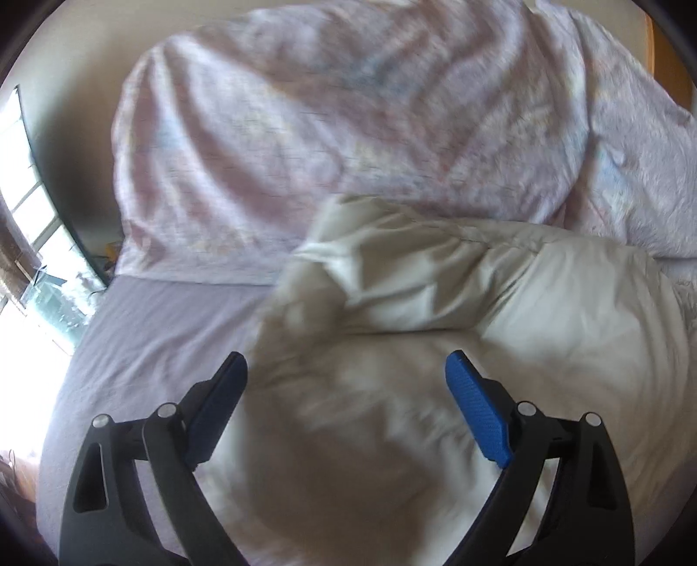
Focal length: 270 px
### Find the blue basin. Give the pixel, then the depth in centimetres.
I don't see a blue basin.

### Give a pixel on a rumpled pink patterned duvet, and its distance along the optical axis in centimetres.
(327, 109), 16 centimetres

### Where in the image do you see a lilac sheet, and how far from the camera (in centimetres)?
(153, 340), 22 centimetres

